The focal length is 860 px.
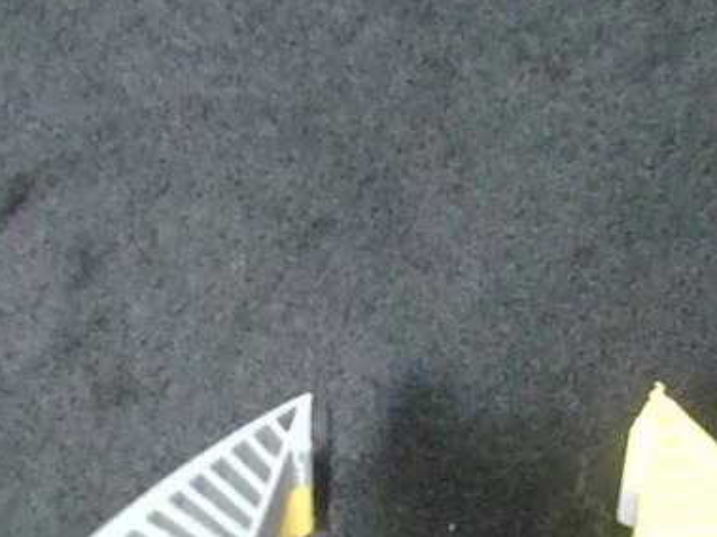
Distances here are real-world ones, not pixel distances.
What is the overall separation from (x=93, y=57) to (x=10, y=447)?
0.226ft

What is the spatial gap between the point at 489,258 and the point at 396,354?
22 millimetres

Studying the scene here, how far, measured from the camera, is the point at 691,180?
135 millimetres

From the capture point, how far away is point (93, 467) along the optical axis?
0.148 m

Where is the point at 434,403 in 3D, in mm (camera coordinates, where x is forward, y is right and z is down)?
(141, 12, 22)

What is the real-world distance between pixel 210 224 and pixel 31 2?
4.9 centimetres

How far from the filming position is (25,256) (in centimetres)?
14.9

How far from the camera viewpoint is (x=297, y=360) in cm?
14.4

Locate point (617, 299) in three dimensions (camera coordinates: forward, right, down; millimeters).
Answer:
(137, 41, 5)

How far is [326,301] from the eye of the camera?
143mm

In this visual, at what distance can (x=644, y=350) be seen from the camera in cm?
13.7

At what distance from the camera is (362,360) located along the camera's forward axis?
0.142 m

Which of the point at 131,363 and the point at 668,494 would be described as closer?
the point at 668,494

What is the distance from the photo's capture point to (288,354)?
14.4 centimetres

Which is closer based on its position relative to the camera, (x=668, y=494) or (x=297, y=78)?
(x=668, y=494)

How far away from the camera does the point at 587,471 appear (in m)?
0.138

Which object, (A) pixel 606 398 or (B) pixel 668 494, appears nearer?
(B) pixel 668 494

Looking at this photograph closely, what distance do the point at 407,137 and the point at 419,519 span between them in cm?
6.3

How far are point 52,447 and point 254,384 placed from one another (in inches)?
1.48

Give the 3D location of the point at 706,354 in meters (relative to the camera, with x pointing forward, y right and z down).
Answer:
(0.136, 0.055, 0.014)

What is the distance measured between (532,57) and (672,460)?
0.066m
